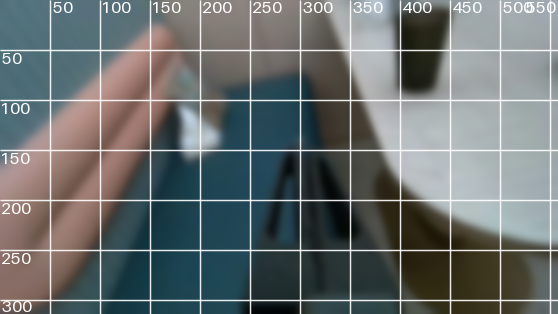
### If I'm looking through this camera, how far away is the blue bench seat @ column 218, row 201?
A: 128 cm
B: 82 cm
B

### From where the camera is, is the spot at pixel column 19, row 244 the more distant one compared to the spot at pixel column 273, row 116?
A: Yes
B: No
B

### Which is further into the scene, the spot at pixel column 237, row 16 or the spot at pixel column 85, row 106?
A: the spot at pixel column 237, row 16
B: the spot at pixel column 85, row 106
A

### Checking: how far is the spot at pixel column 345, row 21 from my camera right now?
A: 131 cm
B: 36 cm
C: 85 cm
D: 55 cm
C

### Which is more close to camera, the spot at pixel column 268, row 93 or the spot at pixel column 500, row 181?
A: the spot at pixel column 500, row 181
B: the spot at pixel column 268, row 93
A

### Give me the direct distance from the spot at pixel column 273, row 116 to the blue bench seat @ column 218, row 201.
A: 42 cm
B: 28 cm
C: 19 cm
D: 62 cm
A

